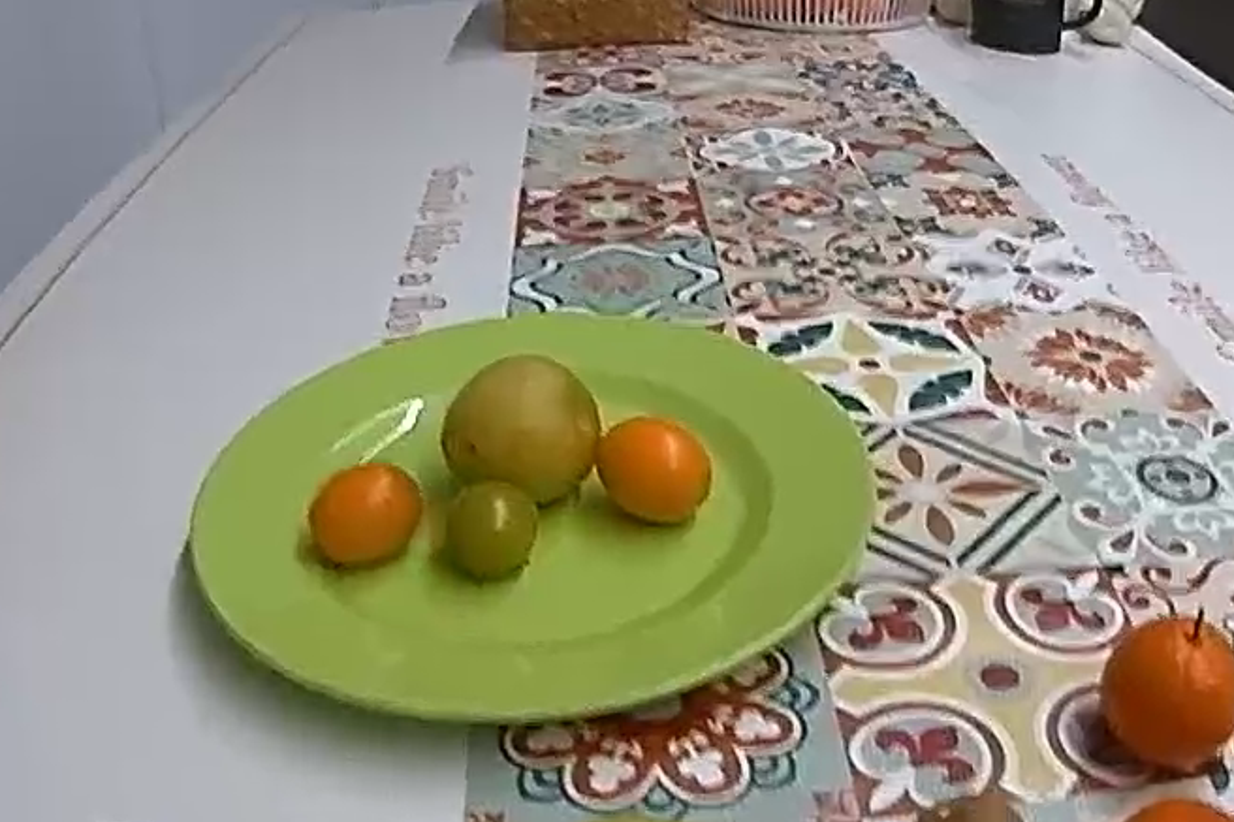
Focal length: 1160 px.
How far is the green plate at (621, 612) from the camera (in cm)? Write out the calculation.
Real size ≈ 21.4 cm
Opposite edges: (191, 543), (872, 491)
Apparent size = √((872 − 191)² + (543 − 491)²) = 683 px
Distance = focal length × real size / apparent size = 1160 × 21.4 / 683 = 36.3 cm
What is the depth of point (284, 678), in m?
0.331
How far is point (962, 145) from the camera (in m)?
0.678
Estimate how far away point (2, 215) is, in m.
1.400
